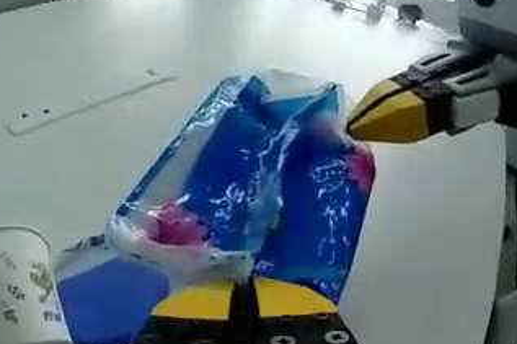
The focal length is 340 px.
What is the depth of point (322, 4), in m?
1.325
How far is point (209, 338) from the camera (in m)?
0.079
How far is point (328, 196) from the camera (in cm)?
15.3
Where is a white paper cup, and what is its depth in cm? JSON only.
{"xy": [8, 258], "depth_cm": 17.1}
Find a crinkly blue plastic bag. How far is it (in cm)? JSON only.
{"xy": [261, 185], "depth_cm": 14.4}
